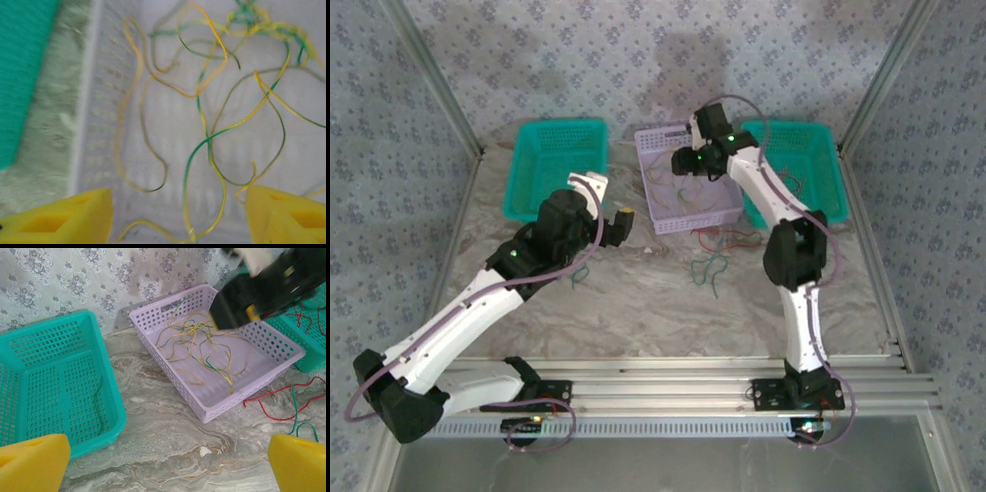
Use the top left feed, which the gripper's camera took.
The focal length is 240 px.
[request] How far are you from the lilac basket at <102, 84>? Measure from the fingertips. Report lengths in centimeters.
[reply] 15.7 centimeters
